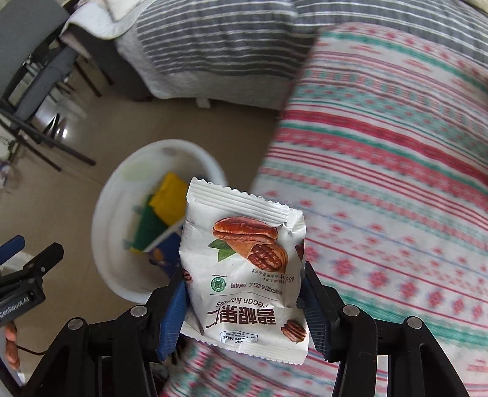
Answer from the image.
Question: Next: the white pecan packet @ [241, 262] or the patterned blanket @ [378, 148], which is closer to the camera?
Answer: the white pecan packet

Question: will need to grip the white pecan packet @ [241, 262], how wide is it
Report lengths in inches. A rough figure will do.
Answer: 2 in

